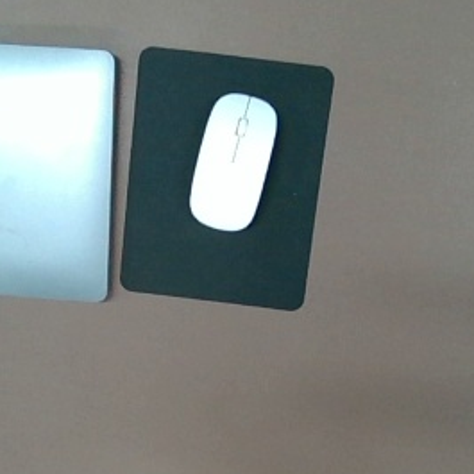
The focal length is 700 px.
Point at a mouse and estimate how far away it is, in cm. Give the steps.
Position in the image: (231, 169)
Opposite edges: (216, 229), (249, 96)
Span in the image = √((249 - 216)² + (229 - 96)²) = 137 px
Physical span ≈ 11.3 cm
Depth = focal length · physical span / span in the image = 700 · 11.3 / 137 = 57.7 cm
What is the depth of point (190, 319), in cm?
62.1
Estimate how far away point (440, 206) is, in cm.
59.6
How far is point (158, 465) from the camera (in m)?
0.650
